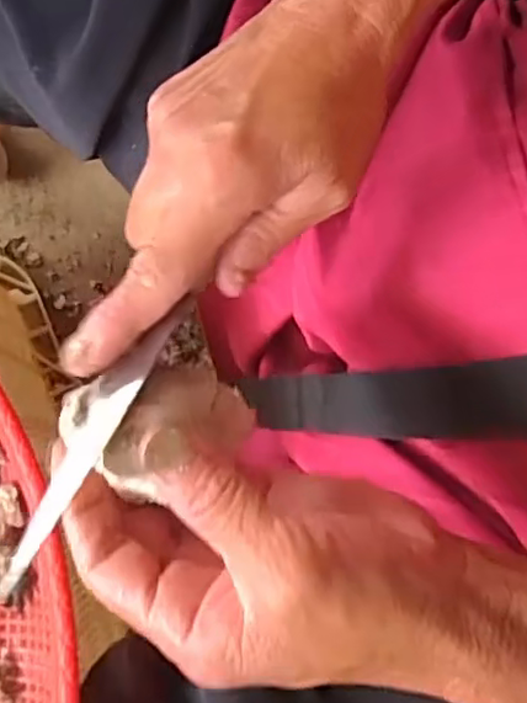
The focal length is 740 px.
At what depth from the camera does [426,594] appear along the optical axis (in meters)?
0.24

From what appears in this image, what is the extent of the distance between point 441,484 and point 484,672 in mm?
144

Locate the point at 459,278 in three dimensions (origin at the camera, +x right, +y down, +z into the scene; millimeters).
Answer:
(74, -31, 307)

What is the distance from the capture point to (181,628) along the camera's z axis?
0.24m

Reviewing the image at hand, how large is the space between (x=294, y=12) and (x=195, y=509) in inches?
6.58

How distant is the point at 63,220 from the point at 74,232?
1.7 cm

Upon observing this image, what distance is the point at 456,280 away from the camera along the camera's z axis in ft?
1.01

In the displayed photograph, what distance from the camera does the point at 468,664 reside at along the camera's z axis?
245mm

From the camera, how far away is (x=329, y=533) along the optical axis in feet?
0.77

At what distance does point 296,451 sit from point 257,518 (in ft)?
0.73

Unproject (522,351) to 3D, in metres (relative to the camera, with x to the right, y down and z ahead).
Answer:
(0.091, -0.004, 0.297)

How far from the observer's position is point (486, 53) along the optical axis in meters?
0.32

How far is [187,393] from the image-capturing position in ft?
0.82

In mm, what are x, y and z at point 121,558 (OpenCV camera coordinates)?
(-48, 65, 251)

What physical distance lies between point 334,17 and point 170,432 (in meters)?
0.15

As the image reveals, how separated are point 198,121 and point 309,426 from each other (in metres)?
0.23

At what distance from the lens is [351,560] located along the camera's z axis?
0.23m

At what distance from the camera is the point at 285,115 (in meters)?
0.23
